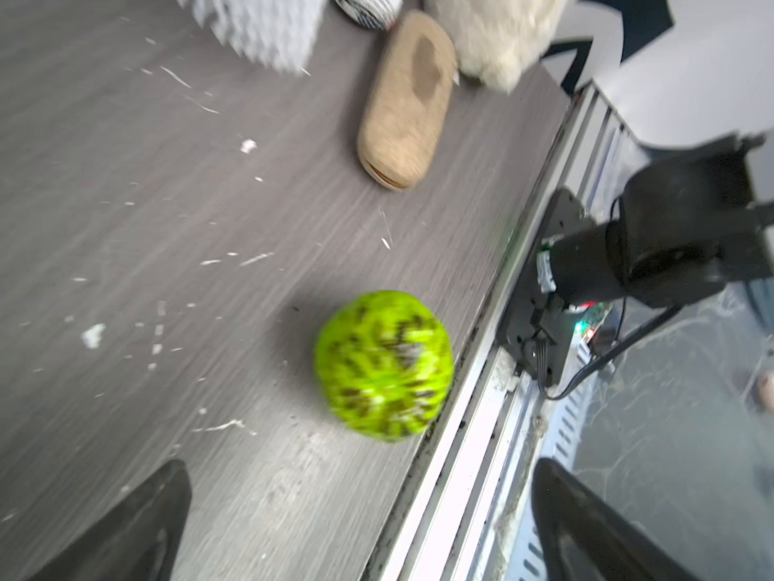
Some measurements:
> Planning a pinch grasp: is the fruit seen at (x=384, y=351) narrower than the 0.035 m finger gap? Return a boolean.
false
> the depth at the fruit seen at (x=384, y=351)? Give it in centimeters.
16.3 cm from the camera.
